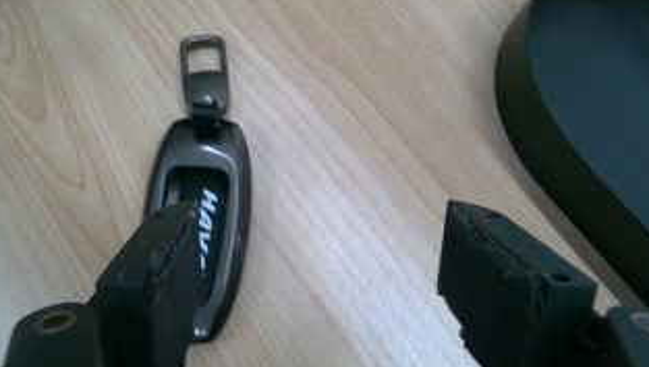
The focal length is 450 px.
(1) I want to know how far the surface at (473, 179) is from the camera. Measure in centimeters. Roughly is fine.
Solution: 20 centimeters.
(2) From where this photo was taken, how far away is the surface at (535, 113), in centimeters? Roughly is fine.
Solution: 19 centimeters.
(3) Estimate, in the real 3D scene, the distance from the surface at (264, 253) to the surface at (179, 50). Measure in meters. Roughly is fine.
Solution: 0.11 meters.
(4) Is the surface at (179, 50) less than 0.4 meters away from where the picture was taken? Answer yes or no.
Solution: Yes.
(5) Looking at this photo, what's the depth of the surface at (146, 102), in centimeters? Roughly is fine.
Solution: 20 centimeters.
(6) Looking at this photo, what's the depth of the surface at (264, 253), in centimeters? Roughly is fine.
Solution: 18 centimeters.
